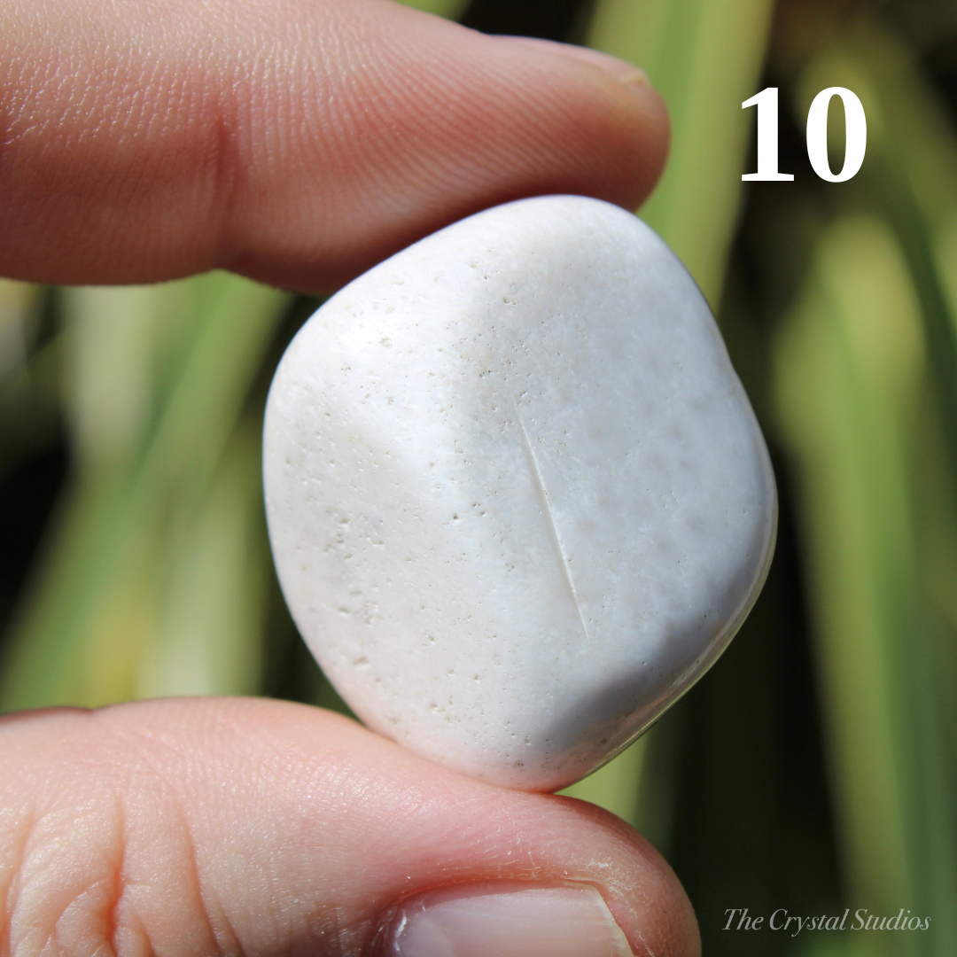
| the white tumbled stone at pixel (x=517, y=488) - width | 1.1 in |
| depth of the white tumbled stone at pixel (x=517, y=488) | 3.0 in |
